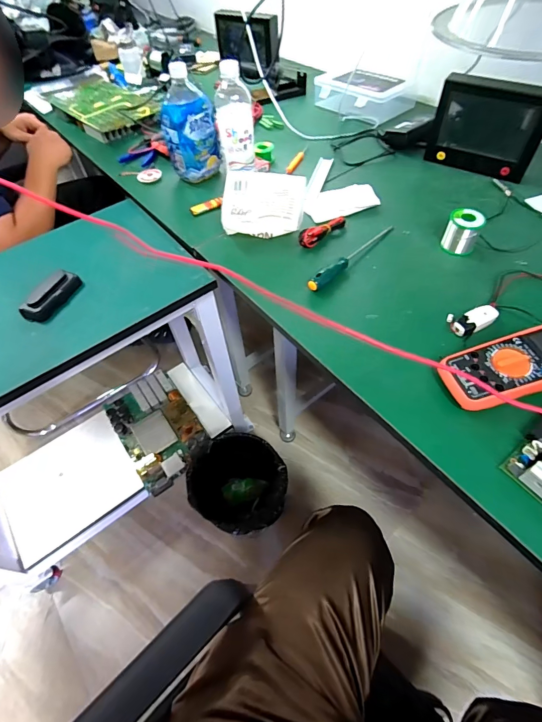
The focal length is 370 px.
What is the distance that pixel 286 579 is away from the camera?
556 mm

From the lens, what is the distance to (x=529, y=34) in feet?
1.228

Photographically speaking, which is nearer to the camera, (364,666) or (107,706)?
(107,706)

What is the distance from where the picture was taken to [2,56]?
0.845 meters

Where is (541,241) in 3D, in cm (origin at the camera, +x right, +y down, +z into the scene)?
(45.9, -20.3, 63.3)

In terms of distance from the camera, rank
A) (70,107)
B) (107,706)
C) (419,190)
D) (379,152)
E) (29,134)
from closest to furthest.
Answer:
(107,706) < (419,190) < (379,152) < (29,134) < (70,107)

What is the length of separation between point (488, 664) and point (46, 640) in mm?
1120

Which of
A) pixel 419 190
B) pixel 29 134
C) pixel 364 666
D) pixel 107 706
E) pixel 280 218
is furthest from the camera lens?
pixel 29 134

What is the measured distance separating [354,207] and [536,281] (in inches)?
13.32

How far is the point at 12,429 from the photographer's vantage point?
4.155 feet

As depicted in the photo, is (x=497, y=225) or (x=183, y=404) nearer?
(x=497, y=225)

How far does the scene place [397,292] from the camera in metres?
0.601

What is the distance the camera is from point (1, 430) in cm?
124.8

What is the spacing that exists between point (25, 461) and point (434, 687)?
3.989 ft

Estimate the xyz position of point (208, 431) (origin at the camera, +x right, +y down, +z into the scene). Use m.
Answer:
(-0.183, 0.208, 1.092)

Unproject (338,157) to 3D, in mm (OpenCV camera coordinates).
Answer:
(153, -461, 845)

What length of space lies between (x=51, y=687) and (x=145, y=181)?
4.092 ft

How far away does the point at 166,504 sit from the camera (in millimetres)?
1142

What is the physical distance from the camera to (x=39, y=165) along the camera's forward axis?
870 mm

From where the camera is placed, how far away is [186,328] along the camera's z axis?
1.128 metres

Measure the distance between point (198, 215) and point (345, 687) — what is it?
0.793 m

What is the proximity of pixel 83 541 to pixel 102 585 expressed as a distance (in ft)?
0.570
